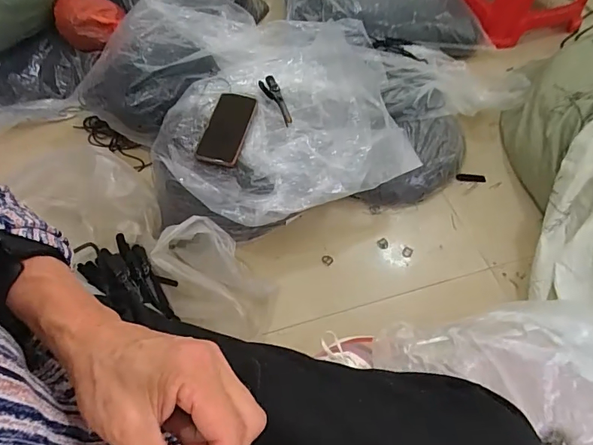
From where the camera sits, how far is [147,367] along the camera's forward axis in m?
0.213

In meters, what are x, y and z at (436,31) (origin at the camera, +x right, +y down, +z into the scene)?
(0.377, -0.523, 1.164)

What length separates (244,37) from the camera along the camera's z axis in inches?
36.60

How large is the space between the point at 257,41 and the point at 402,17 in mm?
465

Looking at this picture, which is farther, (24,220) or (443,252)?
(443,252)

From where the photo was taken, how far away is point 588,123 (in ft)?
2.850

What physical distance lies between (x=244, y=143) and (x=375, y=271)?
14.16 inches

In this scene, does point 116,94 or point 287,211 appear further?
point 116,94

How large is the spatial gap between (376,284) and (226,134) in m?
0.405

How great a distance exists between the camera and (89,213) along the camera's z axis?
0.768 meters

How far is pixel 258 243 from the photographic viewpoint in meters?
0.858

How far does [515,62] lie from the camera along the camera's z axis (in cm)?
121.8

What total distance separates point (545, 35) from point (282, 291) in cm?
113.1

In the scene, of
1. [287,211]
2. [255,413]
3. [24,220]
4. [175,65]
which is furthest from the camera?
[175,65]

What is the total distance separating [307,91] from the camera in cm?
85.8

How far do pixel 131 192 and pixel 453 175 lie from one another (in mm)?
686

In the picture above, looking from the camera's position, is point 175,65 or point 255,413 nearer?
point 255,413

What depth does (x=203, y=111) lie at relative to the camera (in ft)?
2.577

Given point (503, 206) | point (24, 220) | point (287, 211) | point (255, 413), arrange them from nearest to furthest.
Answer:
point (255, 413)
point (24, 220)
point (287, 211)
point (503, 206)

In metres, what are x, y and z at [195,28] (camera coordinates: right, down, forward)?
(-0.225, -0.433, 0.900)

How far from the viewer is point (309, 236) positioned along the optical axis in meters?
0.879

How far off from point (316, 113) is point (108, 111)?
48.4 cm

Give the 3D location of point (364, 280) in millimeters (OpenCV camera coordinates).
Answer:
(128, 112, 839)
